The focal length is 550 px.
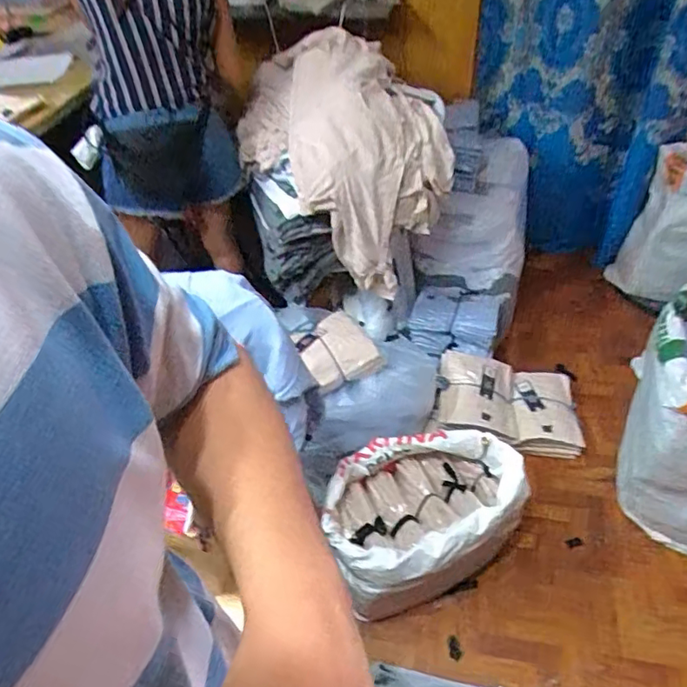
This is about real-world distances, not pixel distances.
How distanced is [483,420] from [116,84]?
1.220 m

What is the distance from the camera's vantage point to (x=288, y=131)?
137.3cm

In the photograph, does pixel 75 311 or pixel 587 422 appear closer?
pixel 75 311

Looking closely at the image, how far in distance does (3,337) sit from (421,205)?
4.047 ft

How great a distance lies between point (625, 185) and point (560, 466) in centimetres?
106.3

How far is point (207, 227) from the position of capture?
5.216 ft

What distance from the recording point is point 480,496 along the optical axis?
4.295 ft

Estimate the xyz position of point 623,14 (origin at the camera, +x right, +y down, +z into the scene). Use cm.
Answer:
(71.8, -84.6, 142.3)

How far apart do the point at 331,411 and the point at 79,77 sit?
1.150 m

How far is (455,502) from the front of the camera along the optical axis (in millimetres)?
1268

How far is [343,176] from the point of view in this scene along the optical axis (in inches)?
49.99

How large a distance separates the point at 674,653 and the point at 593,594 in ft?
0.609

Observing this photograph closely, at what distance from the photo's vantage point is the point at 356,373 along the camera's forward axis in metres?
1.476

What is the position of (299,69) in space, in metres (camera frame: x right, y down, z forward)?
(-0.108, -0.673, 1.359)

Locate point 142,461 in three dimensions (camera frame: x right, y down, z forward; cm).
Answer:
(-9.8, 5.7, 26.8)

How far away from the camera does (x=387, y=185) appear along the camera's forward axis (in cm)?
132.7

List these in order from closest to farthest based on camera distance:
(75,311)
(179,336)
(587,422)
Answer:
(75,311)
(179,336)
(587,422)

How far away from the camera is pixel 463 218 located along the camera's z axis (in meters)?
1.635

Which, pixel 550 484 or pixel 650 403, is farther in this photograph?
pixel 550 484

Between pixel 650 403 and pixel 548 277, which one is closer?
pixel 650 403

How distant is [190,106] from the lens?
51.34 inches

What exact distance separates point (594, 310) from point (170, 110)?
147.8cm

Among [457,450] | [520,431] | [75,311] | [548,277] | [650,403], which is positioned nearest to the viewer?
[75,311]
